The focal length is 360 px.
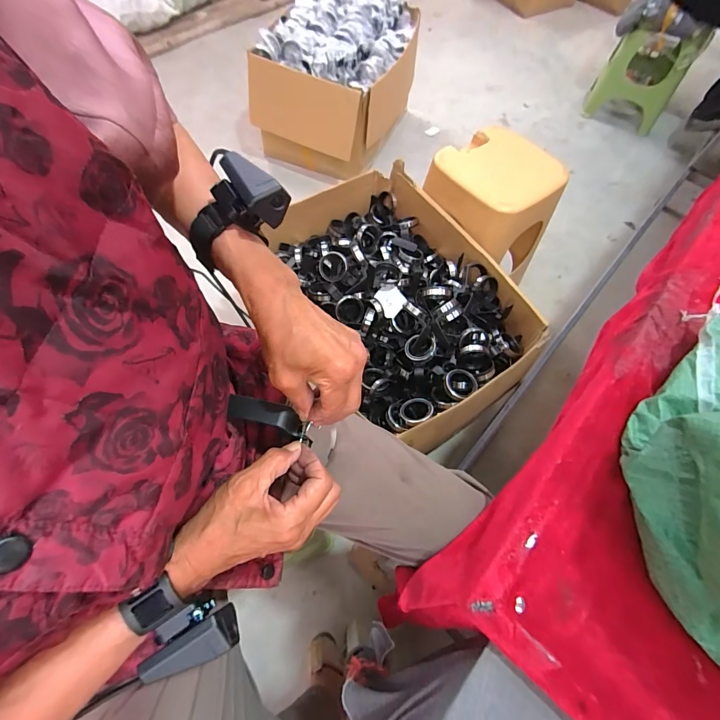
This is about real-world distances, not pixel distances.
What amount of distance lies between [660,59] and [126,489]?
2.593 m

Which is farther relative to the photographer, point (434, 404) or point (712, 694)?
point (434, 404)

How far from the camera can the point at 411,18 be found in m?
1.451

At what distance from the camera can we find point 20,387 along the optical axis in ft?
0.478

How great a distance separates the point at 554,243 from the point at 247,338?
1449 mm

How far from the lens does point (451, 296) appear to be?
854 millimetres

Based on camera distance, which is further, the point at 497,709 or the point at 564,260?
the point at 564,260

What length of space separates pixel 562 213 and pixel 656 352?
4.584 feet

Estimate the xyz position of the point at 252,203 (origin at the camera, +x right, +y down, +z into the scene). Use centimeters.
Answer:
(-8.1, -11.9, 27.6)

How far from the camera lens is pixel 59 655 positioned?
248 mm

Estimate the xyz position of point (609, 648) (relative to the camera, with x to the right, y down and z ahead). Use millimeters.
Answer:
(183, 211, 267)

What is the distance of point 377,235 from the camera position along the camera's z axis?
1018 millimetres

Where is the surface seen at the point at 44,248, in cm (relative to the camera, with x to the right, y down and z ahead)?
(-12.3, -4.4, 14.3)

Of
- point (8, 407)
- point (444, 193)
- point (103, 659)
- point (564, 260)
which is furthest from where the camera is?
point (564, 260)

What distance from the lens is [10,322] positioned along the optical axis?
138mm

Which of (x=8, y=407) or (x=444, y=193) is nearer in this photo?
(x=8, y=407)

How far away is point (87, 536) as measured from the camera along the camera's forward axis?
0.180 metres

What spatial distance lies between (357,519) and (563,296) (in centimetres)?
123.6

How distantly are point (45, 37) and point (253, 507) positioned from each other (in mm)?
302

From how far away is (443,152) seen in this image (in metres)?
0.939

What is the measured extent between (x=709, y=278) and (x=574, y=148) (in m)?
1.654

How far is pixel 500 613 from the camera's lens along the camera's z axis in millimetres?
271

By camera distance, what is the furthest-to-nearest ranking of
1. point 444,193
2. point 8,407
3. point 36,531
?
1. point 444,193
2. point 36,531
3. point 8,407
